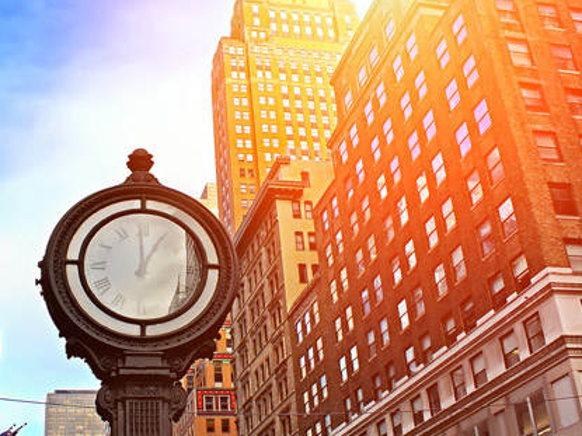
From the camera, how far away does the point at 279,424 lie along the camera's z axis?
7446cm

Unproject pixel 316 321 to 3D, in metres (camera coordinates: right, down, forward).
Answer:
(2.06, 8.59, 68.11)

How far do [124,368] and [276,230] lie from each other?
7525 centimetres

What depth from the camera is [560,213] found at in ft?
132

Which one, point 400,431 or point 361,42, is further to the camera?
point 361,42

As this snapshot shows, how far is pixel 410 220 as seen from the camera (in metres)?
51.8

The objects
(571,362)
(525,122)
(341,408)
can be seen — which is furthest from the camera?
(341,408)

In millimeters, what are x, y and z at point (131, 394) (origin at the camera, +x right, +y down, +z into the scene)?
(-921, 1020, 4653)

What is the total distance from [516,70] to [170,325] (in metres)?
42.1

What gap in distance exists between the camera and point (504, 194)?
4172 cm

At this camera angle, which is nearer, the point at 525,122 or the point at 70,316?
the point at 70,316

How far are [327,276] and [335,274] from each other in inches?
76.8

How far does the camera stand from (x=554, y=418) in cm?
3634

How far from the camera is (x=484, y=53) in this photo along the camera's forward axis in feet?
147

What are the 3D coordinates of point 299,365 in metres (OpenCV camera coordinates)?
(0.70, 12.75, 71.06)

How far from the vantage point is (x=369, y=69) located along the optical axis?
6273 centimetres

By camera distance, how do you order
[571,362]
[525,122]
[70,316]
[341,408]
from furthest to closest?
1. [341,408]
2. [525,122]
3. [571,362]
4. [70,316]

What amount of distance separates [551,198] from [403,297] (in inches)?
553

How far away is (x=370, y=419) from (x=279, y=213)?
2961 cm

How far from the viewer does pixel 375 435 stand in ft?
178

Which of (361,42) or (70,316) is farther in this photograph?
(361,42)

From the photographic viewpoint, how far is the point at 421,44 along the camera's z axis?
2079 inches

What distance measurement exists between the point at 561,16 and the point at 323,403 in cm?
3313
